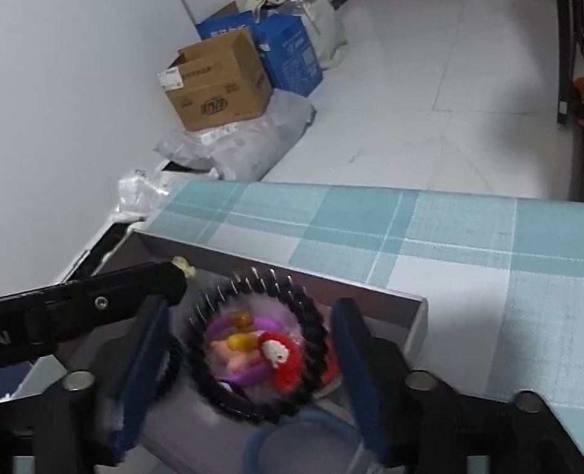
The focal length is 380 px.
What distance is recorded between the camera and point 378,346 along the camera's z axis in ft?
0.311

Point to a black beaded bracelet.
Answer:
[307,320]

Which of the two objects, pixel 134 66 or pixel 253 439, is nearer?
pixel 253 439

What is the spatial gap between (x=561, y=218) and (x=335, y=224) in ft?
0.512

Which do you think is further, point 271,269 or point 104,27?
point 104,27

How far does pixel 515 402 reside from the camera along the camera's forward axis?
70mm

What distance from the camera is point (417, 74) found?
118.9 centimetres

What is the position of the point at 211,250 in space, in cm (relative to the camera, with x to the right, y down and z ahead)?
(-4.0, 0.7, 19.2)

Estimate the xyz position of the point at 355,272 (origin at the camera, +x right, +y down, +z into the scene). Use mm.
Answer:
(39, 22, 234)

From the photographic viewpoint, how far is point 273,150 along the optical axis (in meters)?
1.056

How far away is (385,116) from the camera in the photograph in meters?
1.087

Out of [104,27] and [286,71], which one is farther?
[286,71]

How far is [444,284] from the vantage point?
20.5cm

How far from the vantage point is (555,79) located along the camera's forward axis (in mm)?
929

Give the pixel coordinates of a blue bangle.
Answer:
(304, 433)

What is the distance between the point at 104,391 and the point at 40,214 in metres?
0.990

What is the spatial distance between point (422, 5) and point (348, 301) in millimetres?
2062

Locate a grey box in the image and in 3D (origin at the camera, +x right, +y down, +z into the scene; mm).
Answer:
[418,315], at (46, 28, 132)

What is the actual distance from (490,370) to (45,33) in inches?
42.82

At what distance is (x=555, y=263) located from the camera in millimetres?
183

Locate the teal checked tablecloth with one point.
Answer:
(553, 270)
